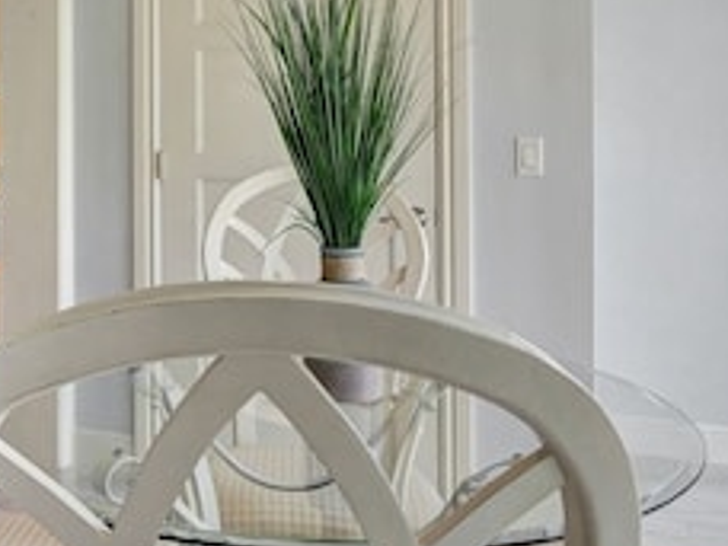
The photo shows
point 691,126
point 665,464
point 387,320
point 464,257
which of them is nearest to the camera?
point 387,320

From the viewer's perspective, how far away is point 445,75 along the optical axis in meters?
3.14

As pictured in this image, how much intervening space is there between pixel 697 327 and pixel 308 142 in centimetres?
268

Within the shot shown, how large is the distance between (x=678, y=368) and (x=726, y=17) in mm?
1228

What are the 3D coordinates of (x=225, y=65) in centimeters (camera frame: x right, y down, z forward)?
(-45, -67, 327)

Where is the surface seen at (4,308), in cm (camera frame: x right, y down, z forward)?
(-123, 13, 343)

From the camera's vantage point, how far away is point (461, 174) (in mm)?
3171

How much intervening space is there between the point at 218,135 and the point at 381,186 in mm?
1753

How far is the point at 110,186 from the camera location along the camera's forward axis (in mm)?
3401

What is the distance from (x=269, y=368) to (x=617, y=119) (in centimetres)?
338

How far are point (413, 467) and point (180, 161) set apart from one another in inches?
67.9

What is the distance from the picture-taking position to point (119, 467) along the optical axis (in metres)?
1.65

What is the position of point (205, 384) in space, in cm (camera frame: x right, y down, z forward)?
(-10, 7, 67)

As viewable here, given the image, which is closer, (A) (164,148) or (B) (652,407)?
(B) (652,407)

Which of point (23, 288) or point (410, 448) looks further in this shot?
point (23, 288)

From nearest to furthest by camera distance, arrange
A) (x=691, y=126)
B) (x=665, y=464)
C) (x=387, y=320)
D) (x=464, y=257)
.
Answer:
(x=387, y=320) → (x=665, y=464) → (x=464, y=257) → (x=691, y=126)

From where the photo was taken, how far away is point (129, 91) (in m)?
3.33

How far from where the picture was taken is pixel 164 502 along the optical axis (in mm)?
704

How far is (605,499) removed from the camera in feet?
2.28

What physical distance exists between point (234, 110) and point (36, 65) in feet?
2.31

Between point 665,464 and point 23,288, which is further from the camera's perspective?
point 23,288

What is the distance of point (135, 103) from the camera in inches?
131

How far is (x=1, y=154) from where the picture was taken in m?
3.41
